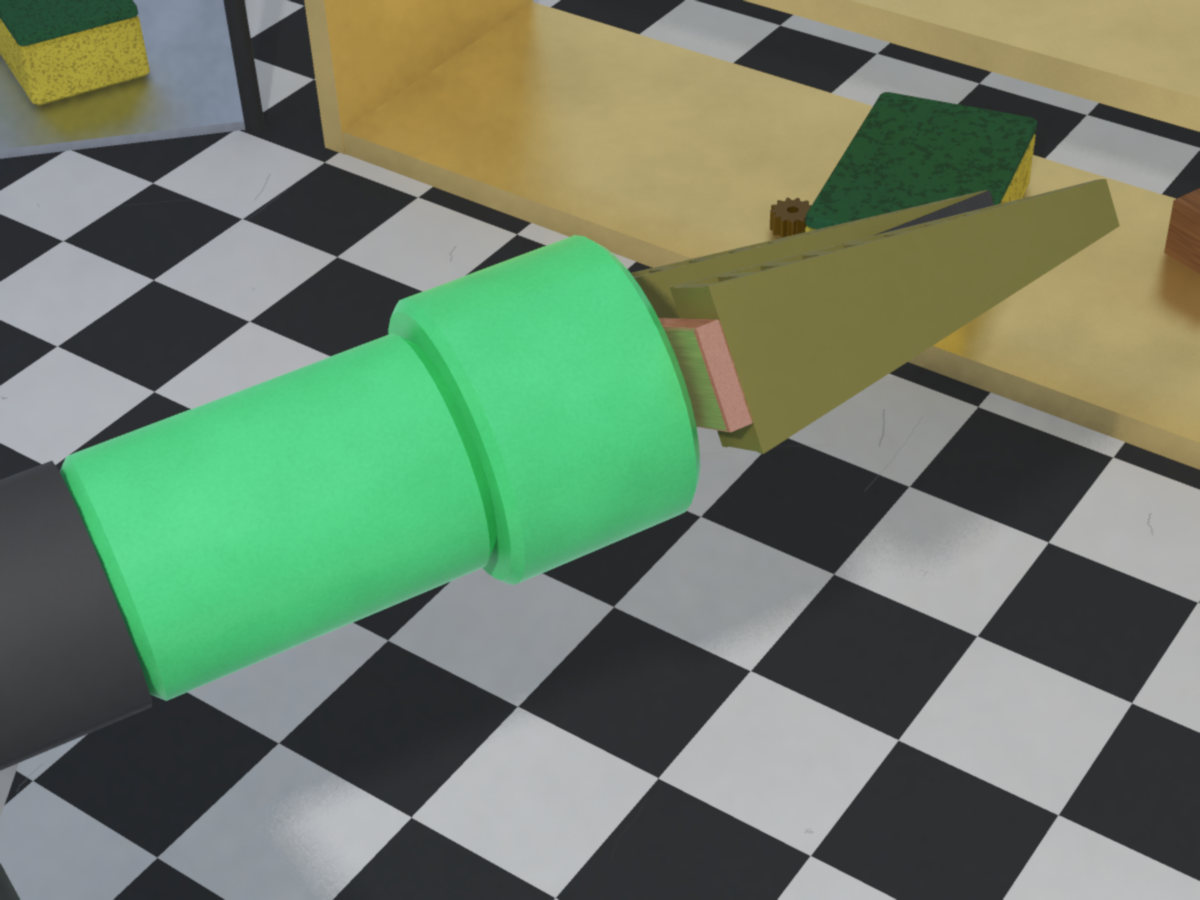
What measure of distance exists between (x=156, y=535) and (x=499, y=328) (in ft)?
0.262

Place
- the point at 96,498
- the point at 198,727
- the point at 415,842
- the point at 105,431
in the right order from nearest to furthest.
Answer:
1. the point at 96,498
2. the point at 415,842
3. the point at 198,727
4. the point at 105,431

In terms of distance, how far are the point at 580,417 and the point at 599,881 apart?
0.282 m

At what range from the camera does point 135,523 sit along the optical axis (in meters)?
0.381

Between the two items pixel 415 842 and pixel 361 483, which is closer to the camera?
pixel 361 483

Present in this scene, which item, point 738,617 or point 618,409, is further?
point 738,617

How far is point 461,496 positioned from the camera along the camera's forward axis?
15.74 inches

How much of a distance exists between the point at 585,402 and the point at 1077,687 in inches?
14.05

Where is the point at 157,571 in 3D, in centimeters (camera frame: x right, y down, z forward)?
(-8.5, 2.3, 38.0)

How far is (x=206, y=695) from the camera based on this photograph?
0.710 m

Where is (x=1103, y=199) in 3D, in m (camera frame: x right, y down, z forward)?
(0.113, -0.056, 0.444)

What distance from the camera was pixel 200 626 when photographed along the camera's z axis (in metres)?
0.385

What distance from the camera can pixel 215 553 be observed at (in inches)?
15.09

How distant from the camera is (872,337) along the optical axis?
1.357 ft

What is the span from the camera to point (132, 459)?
38.9 cm

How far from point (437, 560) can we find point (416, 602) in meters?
0.341

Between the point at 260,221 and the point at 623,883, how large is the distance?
428mm

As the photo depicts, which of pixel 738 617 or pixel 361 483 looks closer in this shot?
pixel 361 483

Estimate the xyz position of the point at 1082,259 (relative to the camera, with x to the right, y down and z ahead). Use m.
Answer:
(0.213, -0.084, 0.876)

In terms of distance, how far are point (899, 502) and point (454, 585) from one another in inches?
6.98

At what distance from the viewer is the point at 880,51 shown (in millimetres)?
1050

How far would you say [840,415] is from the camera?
81.9 centimetres

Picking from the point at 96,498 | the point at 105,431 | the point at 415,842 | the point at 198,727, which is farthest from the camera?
the point at 105,431
